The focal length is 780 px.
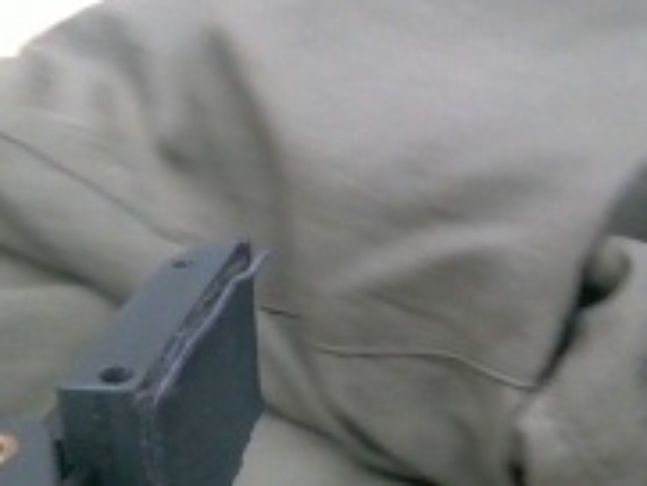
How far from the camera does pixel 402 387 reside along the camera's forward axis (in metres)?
0.135

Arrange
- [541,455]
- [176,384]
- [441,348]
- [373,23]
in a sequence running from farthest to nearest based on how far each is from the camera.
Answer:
[373,23] > [441,348] > [541,455] > [176,384]

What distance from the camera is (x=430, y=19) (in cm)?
17.6

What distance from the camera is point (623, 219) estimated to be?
5.49 inches

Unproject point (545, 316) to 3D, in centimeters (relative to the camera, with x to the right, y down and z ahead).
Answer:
(3.7, 1.2, 12.6)

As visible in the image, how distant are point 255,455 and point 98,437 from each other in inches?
2.76

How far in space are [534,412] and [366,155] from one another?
63 mm

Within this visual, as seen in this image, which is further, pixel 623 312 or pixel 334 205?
pixel 334 205

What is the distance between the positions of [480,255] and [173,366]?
7.2cm

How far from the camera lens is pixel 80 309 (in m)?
0.172

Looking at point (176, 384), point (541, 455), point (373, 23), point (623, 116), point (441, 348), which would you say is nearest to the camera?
point (176, 384)

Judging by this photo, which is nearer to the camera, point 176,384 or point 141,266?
point 176,384

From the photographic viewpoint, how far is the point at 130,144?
7.30 inches

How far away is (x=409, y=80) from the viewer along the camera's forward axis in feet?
0.544

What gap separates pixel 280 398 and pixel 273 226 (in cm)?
3.8

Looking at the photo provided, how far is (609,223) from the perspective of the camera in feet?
0.446

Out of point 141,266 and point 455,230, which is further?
point 141,266

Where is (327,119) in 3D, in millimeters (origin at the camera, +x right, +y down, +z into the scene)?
(1, -25, 162)

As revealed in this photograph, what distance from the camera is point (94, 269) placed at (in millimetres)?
173

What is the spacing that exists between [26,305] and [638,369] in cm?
12.5

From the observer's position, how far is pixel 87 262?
0.173 m

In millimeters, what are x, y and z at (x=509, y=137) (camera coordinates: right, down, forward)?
(37, -21, 150)

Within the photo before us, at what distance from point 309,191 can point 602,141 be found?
0.059 metres
